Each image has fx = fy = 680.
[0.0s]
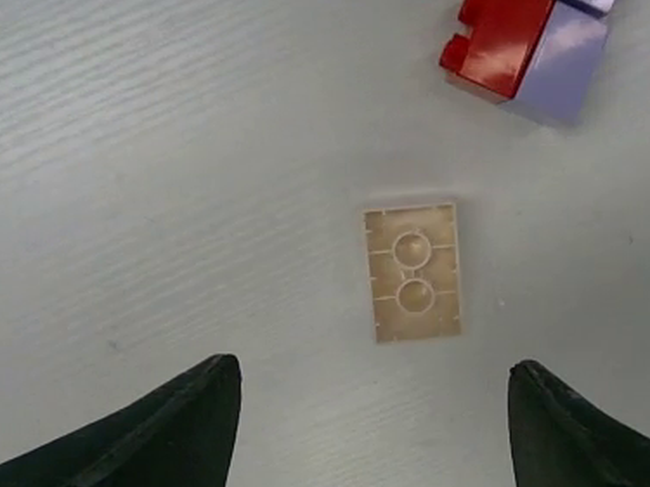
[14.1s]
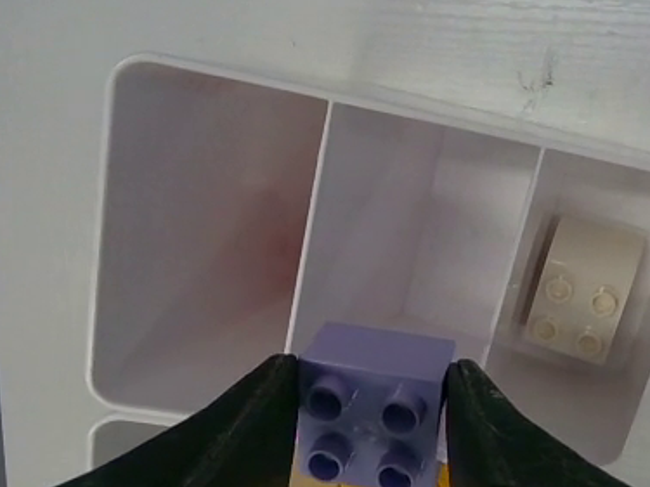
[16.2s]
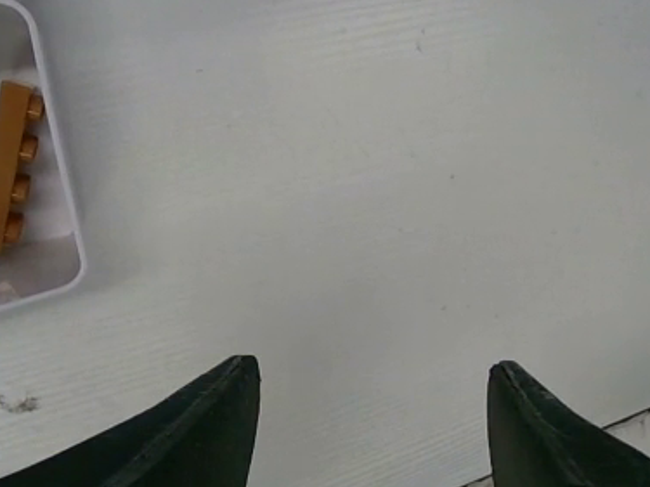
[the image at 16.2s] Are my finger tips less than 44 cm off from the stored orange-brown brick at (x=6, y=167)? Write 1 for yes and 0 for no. 1
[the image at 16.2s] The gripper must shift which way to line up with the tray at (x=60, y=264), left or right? left
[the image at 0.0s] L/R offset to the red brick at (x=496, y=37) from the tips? 3.6 cm to the right
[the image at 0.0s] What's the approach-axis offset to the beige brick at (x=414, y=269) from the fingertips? 7.1 cm
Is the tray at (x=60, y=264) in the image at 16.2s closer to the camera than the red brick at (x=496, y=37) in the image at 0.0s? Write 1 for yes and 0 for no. 0
